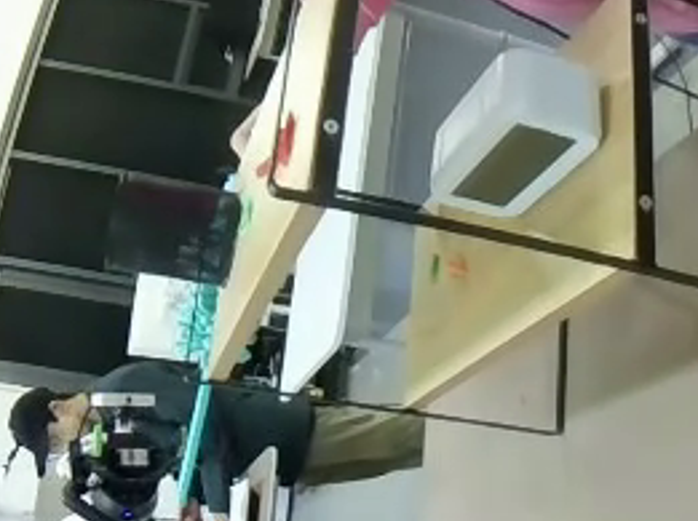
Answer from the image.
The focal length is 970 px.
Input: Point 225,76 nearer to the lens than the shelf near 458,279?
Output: No
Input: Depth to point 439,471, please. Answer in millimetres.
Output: Approximately 1189 millimetres
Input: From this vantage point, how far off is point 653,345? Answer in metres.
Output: Approximately 0.749 metres
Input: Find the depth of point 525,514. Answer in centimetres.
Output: Approximately 93.0 centimetres
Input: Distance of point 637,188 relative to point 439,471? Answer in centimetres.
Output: Approximately 73.7 centimetres
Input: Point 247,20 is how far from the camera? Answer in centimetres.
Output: Approximately 536.1 centimetres
